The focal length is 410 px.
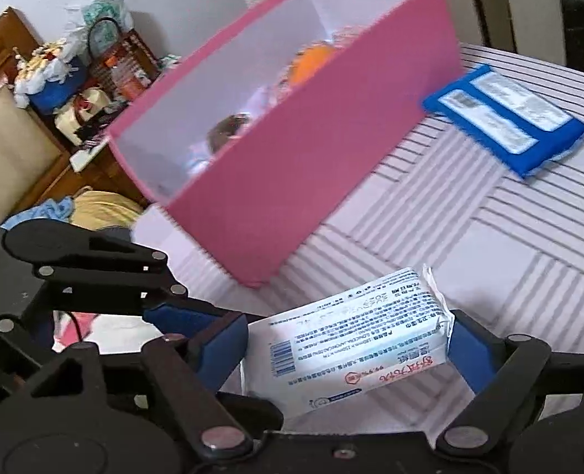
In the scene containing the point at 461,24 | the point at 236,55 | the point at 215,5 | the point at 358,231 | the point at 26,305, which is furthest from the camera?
the point at 215,5

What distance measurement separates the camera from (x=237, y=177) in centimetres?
25.1

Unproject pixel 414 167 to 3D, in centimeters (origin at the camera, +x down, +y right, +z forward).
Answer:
(-5.4, 9.4, 30.6)

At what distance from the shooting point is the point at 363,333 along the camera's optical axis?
144 millimetres

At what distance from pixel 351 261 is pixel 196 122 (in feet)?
0.797

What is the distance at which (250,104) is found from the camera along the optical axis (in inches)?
17.62

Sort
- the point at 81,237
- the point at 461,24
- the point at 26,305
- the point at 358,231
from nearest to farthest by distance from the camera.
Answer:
the point at 26,305 < the point at 81,237 < the point at 358,231 < the point at 461,24

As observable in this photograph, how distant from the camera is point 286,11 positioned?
414 mm

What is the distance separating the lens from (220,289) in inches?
12.87

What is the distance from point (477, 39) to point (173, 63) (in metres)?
0.986

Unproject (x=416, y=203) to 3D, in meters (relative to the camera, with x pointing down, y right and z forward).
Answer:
(-0.024, 0.089, 0.285)

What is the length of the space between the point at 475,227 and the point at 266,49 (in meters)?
0.308

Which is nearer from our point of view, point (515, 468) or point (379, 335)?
point (515, 468)

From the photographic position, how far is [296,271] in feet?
0.989

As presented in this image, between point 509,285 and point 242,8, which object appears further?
point 242,8

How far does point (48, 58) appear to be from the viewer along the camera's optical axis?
0.980 metres

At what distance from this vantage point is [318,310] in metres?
0.160

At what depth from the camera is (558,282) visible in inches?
7.98

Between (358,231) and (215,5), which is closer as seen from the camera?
(358,231)

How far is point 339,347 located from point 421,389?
0.098 m

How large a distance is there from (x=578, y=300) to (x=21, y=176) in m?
1.409

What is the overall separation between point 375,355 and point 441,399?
0.094 metres

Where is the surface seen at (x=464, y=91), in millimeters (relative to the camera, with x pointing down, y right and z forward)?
(-120, 140, 301)
